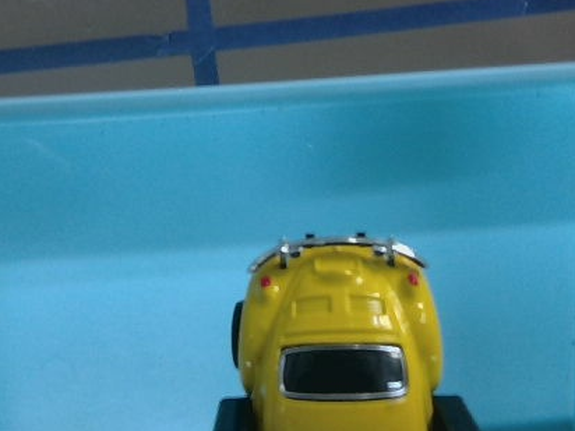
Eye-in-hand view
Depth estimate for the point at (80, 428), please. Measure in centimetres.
30.0

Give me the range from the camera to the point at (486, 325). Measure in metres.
0.297

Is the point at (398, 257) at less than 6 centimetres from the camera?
No

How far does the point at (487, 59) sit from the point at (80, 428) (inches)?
9.7

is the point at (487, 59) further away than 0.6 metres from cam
No

